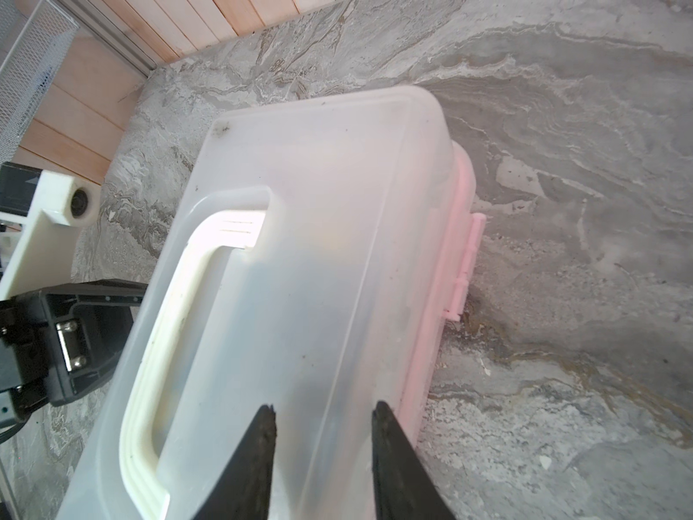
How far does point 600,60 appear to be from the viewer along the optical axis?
21.4 centimetres

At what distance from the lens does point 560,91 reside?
0.219m

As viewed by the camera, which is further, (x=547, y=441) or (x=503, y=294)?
(x=503, y=294)

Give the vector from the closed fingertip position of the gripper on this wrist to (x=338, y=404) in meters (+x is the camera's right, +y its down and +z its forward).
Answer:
(0.008, 0.000, 0.010)

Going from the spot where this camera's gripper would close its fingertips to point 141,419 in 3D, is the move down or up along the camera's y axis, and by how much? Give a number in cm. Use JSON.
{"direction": "down", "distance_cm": 2.3}

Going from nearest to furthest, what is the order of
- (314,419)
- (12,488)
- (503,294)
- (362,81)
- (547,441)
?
(314,419)
(547,441)
(503,294)
(362,81)
(12,488)

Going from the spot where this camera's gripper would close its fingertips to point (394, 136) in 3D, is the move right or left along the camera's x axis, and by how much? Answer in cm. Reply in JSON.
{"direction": "right", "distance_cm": 3.0}

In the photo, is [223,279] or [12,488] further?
[12,488]

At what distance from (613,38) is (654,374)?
0.202m

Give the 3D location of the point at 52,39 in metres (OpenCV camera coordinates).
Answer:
(-0.468, -0.330, 0.410)

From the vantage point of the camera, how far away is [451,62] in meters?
0.262

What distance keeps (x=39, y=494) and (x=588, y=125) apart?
0.683m

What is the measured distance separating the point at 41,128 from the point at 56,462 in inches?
21.32

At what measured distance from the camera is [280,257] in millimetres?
120

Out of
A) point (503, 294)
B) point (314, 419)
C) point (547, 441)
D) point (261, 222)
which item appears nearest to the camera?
point (314, 419)

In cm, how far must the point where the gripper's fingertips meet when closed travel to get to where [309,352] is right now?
2.1

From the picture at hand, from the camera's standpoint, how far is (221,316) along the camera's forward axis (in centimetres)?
12.5

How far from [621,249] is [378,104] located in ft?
0.532

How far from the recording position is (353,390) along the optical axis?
0.105 metres

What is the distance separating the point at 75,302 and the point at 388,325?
189 mm

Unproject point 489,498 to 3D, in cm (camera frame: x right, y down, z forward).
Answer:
(7.9, 12.4, 17.3)

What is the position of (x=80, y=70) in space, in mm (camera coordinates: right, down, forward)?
(-530, -355, 520)

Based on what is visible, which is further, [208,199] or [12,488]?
[12,488]

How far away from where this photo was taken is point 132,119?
540 mm

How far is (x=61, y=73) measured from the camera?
1.633ft

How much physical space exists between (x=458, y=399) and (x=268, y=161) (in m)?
0.174

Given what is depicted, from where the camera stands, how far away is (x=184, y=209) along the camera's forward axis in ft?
0.507
